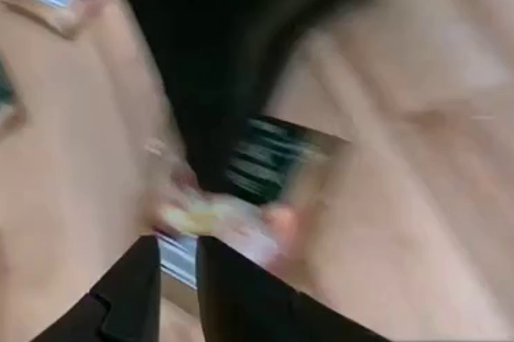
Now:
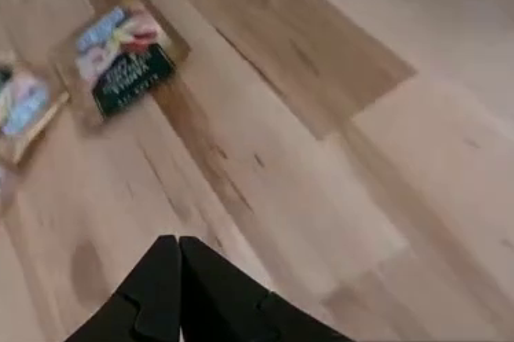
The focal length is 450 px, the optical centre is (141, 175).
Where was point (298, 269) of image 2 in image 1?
[395, 92]
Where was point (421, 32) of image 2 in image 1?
out of view
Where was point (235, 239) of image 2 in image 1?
[336, 62]
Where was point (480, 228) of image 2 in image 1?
out of view
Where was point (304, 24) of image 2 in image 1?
out of view
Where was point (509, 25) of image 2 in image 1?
out of view
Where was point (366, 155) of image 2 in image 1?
[478, 6]
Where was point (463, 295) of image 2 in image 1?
out of view
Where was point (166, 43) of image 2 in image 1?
out of view
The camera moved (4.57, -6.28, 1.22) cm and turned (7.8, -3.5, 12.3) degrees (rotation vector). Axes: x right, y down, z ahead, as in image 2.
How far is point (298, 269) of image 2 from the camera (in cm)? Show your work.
Match in image 1: (395, 92)
Lens distortion: small
With the camera's turn undone = (395, 92) rotated by (-7.8, 3.5, -12.3) degrees = (408, 96)
Shift in y = 96 - 269 = -173 px
Pixels from centre = 96 - 175 = -79 px
Depth = (focal length * move down - pixels from centre * move ahead) / shift = (450 * (-6.28) - (-79) * 1.22) / (-173) = (-2826 - (-96.38)) / (-173) = -2729.62 / (-173) = 15.8 cm
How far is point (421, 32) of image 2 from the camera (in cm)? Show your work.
Match in image 1: out of view, so can't triangulate
Depth ≈ 17.0 cm
